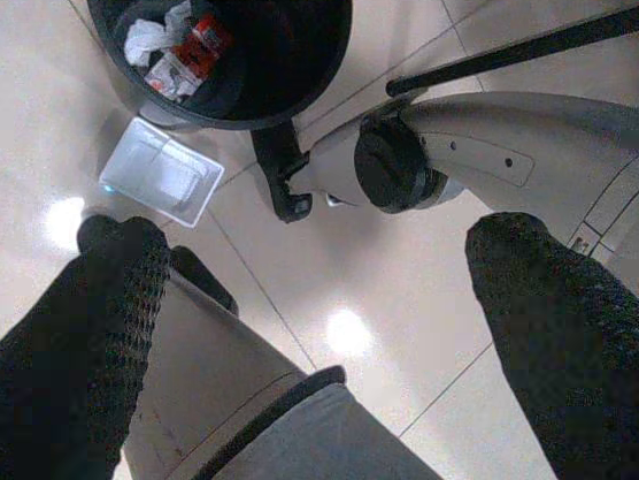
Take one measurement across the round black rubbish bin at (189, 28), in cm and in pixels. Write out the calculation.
Physical span ≈ 23.9 cm
Edges: (97, 28), (349, 28)
Span in the image = 349 − 97 = 252 px
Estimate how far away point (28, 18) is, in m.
0.569
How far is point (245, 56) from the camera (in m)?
0.651
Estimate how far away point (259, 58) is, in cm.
62.9
